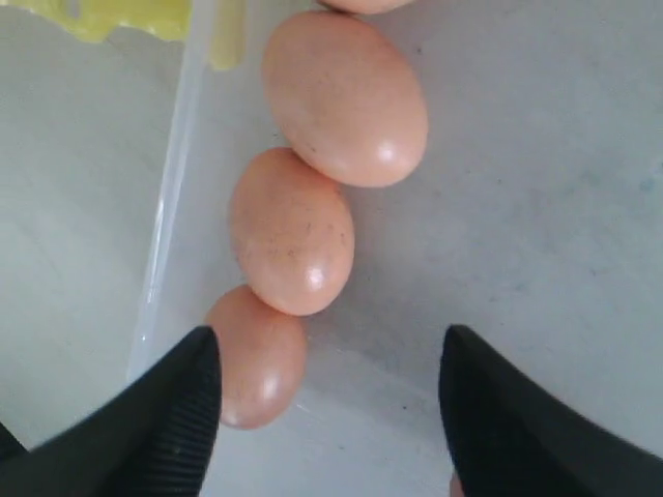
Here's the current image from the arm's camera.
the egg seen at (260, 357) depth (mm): 172
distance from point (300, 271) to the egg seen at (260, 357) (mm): 35
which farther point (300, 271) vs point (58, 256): point (58, 256)
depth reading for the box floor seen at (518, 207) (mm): 178
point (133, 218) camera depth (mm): 237
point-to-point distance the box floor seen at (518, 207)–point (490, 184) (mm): 12
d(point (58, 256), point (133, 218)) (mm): 55
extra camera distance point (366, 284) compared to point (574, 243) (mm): 29
